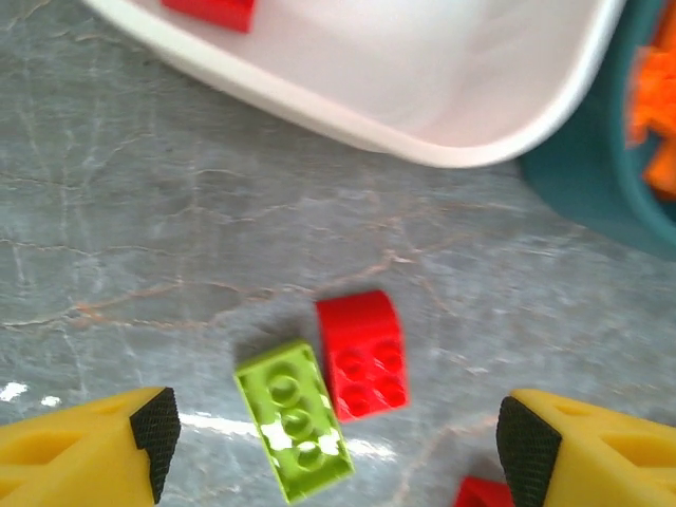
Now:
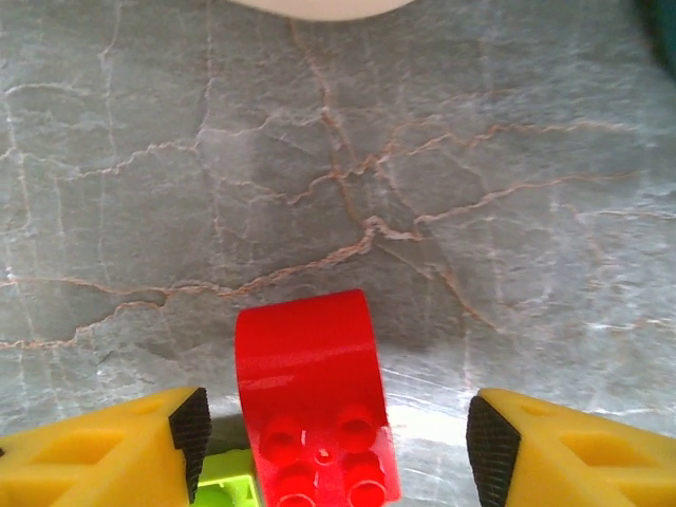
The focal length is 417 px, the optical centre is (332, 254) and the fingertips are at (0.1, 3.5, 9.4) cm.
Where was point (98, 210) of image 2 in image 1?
[239, 242]
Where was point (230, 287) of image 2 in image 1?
[310, 289]
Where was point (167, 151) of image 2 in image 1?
[283, 210]
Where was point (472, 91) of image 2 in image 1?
[440, 186]
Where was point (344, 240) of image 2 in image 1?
[373, 262]
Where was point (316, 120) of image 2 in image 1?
[364, 197]
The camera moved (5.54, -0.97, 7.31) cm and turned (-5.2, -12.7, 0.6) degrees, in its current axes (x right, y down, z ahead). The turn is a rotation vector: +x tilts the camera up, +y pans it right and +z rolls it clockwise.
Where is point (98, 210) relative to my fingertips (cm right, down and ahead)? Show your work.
Match in image 1: (239, 242)
Lens distortion: small
With the camera's turn undone = (239, 242) rotated by (5.2, 12.7, -0.6) degrees = (332, 205)
Parallax in x = 332 - 98 = 234 px
Pixels from centre = 332 - 332 = 0 px
Depth = (focal length × move right - pixels from centre × move ahead) / parallax = (417 × 5.54 - 0 × 7.31) / 234 = (2310.18 - 0) / 234 = 2310.18 / 234 = 9.9 cm
Right of the camera = (x - centre x) × depth / focal length = (98 - 332) × 9.9 / 417 = -5.6 cm
Down from the camera = (y - centre y) × depth / focal length = (210 - 254) × 9.9 / 417 = -1.0 cm
Offset = (right, down, depth) - fingertips = (-5.6, -1.0, 9.9) - (0.1, 3.5, 9.4) = (-5.7, -4.5, 0.5) cm
Between the fingers? no
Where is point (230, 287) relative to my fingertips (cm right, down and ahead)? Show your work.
Match in image 1: (310, 289)
Lens distortion: small
With the camera's turn undone = (310, 289) rotated by (5.2, 12.7, -0.6) degrees = (403, 251)
Parallax in x = 403 - 230 = 173 px
Pixels from centre = 403 - 332 = 71 px
Depth = (focal length × move right - pixels from centre × move ahead) / parallax = (417 × 5.54 - 71 × 7.31) / 173 = (2310.18 - 519.01) / 173 = 1791.17 / 173 = 10.4 cm
Right of the camera = (x - centre x) × depth / focal length = (230 - 332) × 10.4 / 417 = -2.5 cm
Down from the camera = (y - centre y) × depth / focal length = (287 - 254) × 10.4 / 417 = 0.8 cm
Offset = (right, down, depth) - fingertips = (-2.5, 0.8, 10.4) - (0.1, 3.5, 9.4) = (-2.6, -2.7, 1.0) cm
Between the fingers? no
